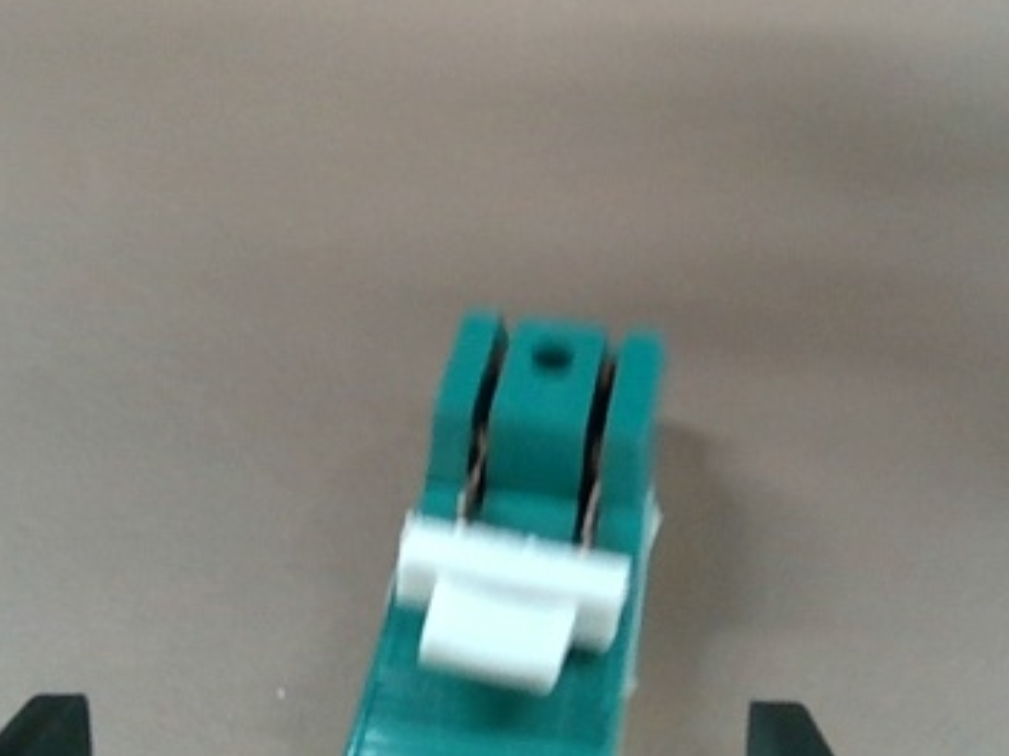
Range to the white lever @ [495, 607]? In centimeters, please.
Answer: 18 centimeters
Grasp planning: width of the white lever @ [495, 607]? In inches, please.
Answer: 1 inch
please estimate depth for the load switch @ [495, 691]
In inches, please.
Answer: 7 inches
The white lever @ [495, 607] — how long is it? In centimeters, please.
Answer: 4 centimeters
